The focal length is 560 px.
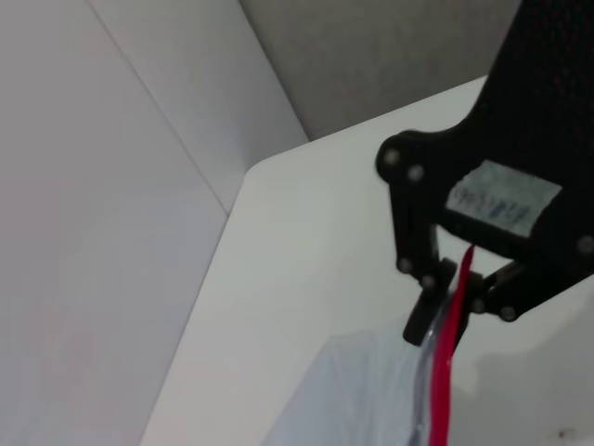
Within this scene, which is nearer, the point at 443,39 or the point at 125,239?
the point at 125,239

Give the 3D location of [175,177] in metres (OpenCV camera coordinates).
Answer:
(-0.073, -0.031, 0.359)

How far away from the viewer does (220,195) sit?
0.406 metres

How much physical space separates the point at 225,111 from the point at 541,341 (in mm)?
307

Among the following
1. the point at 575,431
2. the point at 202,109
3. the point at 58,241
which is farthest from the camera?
the point at 202,109

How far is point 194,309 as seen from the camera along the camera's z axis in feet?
1.111

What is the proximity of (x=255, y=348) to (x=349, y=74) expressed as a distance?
0.345 metres

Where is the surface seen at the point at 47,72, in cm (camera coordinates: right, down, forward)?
(-11.7, -7.4, 27.6)

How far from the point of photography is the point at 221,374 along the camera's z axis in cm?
27.9

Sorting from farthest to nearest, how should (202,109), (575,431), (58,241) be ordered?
1. (202,109)
2. (58,241)
3. (575,431)

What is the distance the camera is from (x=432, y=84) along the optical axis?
0.540 metres

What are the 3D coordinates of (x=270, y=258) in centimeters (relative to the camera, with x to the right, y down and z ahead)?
(-1.2, 2.0, 33.5)

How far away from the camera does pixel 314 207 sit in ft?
1.162

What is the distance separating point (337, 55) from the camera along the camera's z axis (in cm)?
53.4

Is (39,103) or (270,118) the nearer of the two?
(39,103)

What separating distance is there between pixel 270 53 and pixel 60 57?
28.4 cm

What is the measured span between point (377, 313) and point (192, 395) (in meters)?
0.101

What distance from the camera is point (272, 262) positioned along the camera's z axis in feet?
1.088

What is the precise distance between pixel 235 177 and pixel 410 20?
21.8 centimetres

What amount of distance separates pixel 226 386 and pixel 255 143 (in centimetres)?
25.8

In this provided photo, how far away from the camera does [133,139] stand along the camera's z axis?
32.7 centimetres

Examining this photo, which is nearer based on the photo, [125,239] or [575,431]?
[575,431]

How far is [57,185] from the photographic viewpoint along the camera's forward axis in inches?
10.52
